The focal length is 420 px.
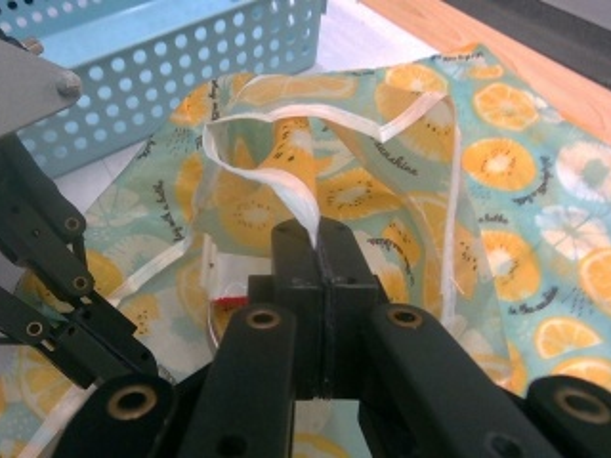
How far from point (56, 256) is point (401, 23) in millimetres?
412

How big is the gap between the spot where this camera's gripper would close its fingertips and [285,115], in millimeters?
68

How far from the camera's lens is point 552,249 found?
0.864ft

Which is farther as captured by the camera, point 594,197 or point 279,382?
point 594,197

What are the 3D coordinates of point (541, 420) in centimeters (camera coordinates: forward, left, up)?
(5.8, -3.2, -2.6)

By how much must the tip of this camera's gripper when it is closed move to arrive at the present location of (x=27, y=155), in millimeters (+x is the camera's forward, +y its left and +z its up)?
(36, 105, 34)

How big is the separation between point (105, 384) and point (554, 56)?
165.4 cm

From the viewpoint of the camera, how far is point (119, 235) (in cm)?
23.5

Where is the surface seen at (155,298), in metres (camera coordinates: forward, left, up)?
(0.223, 0.083, -0.039)

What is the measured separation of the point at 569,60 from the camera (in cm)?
137.1

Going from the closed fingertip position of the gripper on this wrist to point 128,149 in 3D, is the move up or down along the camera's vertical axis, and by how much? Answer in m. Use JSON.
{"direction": "up", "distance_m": 0.068}

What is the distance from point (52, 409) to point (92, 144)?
18.5 cm

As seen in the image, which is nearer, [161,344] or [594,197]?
[161,344]

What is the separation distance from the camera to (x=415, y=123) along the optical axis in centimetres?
16.6

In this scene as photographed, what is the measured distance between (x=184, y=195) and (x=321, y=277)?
17.6cm

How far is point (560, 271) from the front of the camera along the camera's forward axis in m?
0.255

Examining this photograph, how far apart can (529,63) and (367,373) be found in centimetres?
42.3

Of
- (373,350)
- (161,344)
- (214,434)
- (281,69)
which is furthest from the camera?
(281,69)

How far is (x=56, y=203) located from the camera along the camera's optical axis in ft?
0.511

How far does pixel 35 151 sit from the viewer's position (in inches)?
10.60

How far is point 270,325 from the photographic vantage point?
7.0cm

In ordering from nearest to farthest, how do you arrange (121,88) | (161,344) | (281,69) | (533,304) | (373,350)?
(373,350) → (161,344) → (533,304) → (121,88) → (281,69)

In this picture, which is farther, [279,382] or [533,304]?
[533,304]

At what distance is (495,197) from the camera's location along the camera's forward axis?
28.5 centimetres

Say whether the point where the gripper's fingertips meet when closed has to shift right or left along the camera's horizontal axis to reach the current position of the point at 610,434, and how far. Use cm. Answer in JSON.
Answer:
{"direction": "right", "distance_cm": 3.8}

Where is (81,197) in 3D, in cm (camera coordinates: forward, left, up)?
(28.6, 16.2, 2.3)

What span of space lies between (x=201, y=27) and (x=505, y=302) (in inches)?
10.12
